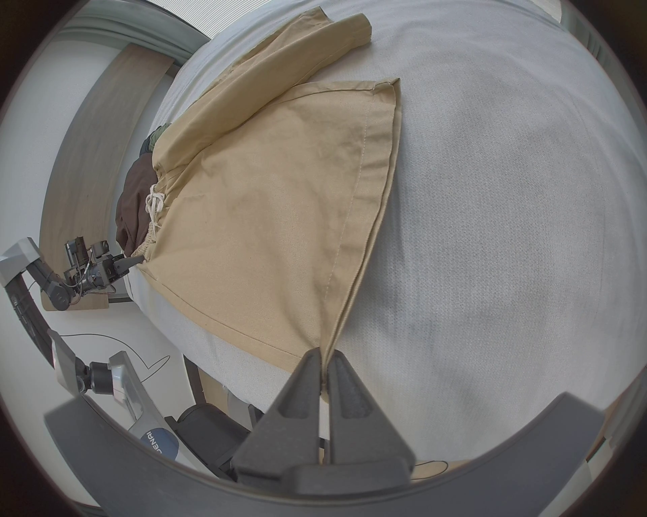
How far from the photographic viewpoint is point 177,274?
208 mm

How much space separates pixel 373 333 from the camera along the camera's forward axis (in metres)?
0.120

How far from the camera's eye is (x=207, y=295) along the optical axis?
0.176 metres

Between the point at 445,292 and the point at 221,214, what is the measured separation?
0.228 meters

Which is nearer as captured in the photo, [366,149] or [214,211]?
[366,149]

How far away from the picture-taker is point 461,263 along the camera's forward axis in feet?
0.313

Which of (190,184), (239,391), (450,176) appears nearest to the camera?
(450,176)

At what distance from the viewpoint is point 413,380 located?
10.5 cm

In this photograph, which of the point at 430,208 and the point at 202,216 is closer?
the point at 430,208

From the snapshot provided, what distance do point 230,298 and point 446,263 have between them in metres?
0.189

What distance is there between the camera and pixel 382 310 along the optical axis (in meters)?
0.118

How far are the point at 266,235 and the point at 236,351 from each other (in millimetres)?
147

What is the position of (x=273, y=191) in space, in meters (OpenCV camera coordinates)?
(-0.045, -0.062, 0.150)

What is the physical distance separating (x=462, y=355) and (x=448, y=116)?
17.7cm

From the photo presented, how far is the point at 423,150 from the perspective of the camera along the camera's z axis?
0.341 ft

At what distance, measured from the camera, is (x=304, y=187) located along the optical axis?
0.454 feet

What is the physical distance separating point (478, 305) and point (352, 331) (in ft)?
0.300

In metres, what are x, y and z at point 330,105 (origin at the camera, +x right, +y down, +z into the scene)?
(0.007, -0.143, 0.130)

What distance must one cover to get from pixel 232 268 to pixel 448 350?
200 millimetres

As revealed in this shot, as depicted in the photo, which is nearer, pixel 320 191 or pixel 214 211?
pixel 320 191

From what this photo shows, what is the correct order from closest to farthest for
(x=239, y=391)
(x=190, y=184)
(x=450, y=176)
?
(x=450, y=176), (x=239, y=391), (x=190, y=184)

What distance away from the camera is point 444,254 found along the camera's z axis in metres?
0.100

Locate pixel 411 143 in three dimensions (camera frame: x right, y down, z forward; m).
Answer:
(0.066, -0.086, 0.107)
